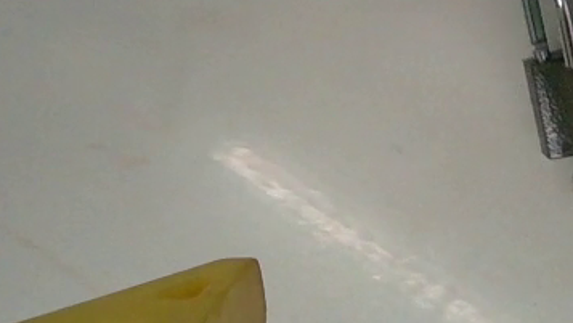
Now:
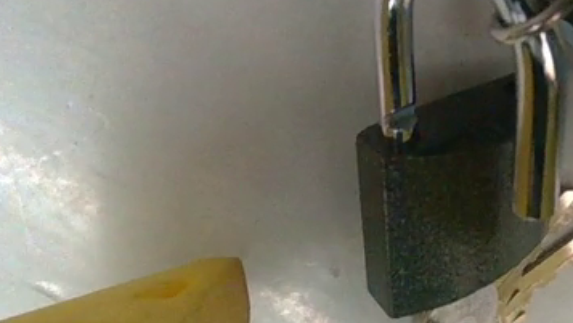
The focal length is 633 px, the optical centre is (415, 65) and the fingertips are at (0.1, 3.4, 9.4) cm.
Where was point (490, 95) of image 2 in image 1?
out of view
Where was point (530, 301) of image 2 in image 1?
out of view
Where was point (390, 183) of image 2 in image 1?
[538, 79]
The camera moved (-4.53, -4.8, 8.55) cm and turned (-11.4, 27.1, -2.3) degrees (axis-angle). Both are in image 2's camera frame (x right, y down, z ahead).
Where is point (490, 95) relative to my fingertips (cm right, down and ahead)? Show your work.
Same point in image 1: out of view, so can't triangulate
Estimated depth ~ 9.8 cm
Right of the camera = (x - centre x) * depth / focal length = (490 - 415) * 9.8 / 633 = 1.2 cm
Down from the camera = (y - centre y) * depth / focal length = (95 - 65) * 9.8 / 633 = 0.5 cm
From the fingertips = (right, down, depth) - fingertips = (1.2, 0.5, 9.8) - (0.1, 3.4, 9.4) = (1.1, -2.9, 0.4) cm
Between the fingers? no
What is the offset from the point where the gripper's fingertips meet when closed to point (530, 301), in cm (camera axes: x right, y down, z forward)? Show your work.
Same point in image 1: out of view, so can't triangulate
Estimated depth ~ 11.6 cm
Right of the camera = (x - centre x) * depth / focal length = (530 - 415) * 11.6 / 633 = 2.1 cm
Down from the camera = (y - centre y) * depth / focal length = (301 - 65) * 11.6 / 633 = 4.3 cm
From the fingertips = (right, down, depth) - fingertips = (2.1, 4.3, 11.6) - (0.1, 3.4, 9.4) = (2.0, 0.9, 2.2) cm
Between the fingers? no
